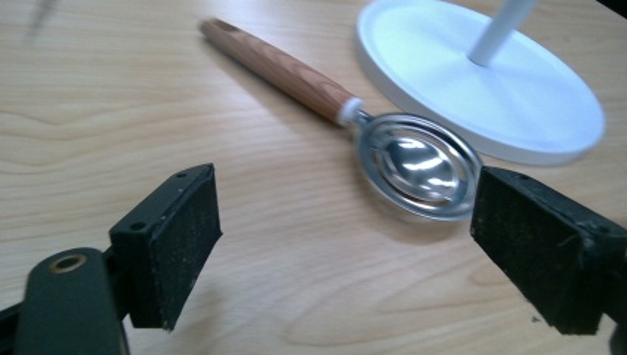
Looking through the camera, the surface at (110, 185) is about 136 millimeters away.
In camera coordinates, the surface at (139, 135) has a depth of 155 millimeters.
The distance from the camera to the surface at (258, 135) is 172 millimeters.
